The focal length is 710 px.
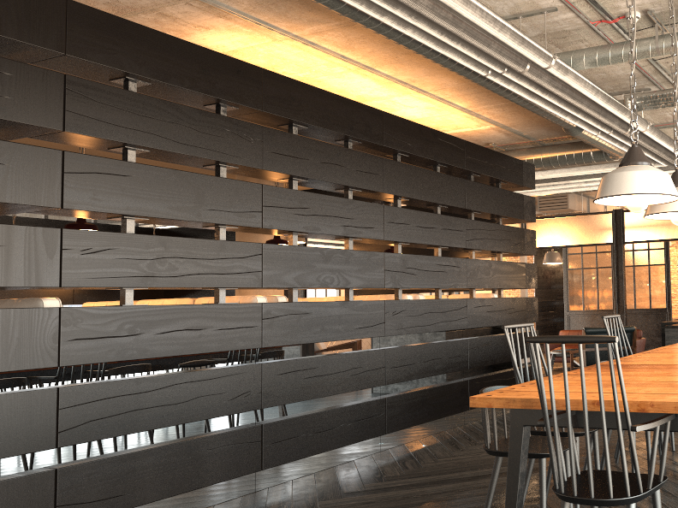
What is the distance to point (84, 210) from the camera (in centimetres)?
426

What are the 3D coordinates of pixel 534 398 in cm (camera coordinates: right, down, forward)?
(70, 55, 259)

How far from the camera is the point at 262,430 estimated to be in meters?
5.00

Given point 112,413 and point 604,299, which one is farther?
point 604,299

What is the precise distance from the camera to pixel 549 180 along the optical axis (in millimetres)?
8965

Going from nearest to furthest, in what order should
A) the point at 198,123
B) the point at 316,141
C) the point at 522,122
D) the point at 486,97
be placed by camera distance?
the point at 198,123 < the point at 316,141 < the point at 486,97 < the point at 522,122

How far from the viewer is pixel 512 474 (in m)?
2.90

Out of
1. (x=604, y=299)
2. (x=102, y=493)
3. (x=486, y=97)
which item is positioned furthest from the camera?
(x=604, y=299)

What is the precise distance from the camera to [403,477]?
4935 mm

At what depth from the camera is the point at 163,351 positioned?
453 cm

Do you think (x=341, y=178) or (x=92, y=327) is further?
(x=341, y=178)

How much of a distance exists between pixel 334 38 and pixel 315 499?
317 centimetres

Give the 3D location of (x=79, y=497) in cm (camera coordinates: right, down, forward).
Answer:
(-119, 119, 416)

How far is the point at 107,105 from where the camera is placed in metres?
4.37

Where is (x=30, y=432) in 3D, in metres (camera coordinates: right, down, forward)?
(-1.34, 0.83, 4.02)

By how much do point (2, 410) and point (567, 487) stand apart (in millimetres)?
2644

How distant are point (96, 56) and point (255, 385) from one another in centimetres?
207

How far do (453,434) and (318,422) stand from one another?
1526 millimetres

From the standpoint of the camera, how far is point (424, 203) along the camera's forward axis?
6568 mm

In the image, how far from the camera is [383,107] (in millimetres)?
7277

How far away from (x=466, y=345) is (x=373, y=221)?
67.1 inches

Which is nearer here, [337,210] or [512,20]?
[512,20]

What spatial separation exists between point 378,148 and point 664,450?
13.6 ft
